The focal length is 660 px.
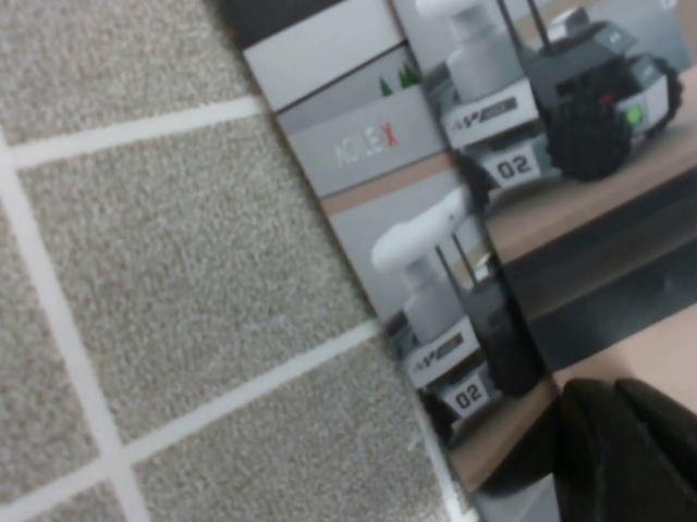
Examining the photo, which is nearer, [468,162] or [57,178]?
[57,178]

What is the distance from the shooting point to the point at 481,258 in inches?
4.15

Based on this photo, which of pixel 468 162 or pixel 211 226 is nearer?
pixel 211 226

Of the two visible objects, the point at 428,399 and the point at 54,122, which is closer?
the point at 54,122

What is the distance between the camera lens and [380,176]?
97mm

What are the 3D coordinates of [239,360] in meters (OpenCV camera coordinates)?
(-0.013, 0.011, 0.081)

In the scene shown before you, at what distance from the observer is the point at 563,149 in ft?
0.336

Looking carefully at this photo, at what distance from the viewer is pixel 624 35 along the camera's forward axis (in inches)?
3.91

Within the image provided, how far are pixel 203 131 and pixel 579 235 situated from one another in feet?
0.203

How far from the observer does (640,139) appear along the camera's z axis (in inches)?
4.05

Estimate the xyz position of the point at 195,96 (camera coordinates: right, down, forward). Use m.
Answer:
(-0.018, -0.021, 0.079)

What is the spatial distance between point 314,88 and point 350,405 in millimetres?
44

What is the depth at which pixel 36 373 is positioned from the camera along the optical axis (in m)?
0.069

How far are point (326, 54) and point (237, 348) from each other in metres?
0.041

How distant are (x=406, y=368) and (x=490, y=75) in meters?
0.046

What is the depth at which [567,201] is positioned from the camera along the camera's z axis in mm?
104

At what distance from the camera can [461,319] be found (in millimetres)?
105

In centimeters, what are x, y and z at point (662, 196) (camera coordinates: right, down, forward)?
(5.0, -1.1, 10.5)

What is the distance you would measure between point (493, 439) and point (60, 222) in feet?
0.244

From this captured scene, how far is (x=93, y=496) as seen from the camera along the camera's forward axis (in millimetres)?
71

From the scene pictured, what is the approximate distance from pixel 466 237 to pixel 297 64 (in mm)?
37
